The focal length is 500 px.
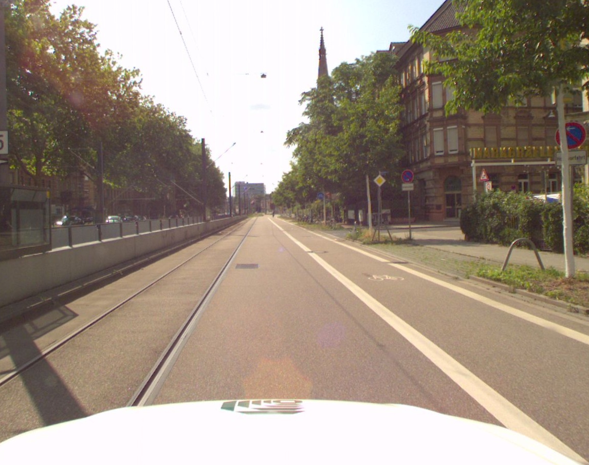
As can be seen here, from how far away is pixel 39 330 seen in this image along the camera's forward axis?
6515 mm

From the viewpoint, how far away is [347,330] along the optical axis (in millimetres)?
6489

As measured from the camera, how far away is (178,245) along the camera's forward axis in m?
21.6

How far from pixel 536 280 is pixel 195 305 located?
625 centimetres

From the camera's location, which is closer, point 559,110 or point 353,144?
point 559,110

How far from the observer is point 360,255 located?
58.1 feet

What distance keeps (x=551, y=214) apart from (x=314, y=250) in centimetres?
818

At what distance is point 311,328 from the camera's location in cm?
651

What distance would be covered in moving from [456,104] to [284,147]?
44203 millimetres

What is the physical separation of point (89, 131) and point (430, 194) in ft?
102

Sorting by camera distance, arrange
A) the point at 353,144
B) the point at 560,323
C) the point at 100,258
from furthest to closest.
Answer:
1. the point at 353,144
2. the point at 100,258
3. the point at 560,323

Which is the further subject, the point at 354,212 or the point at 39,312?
the point at 354,212

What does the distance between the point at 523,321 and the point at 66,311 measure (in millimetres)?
6848

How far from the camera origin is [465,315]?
7.44 meters

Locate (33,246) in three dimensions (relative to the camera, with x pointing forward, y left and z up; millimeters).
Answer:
(8444, 4611, -243)

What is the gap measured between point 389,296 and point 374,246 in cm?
1196

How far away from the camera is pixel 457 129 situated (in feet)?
131

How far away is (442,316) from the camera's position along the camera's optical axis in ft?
24.1

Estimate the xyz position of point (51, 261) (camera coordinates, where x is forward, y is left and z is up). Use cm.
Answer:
(925, 468, -55)

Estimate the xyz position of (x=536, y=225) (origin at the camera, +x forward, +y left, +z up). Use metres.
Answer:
(16.52, -7.61, 0.24)

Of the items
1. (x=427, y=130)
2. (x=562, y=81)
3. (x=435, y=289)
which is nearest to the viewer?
(x=562, y=81)

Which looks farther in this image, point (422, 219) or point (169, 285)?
point (422, 219)

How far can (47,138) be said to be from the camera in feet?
139
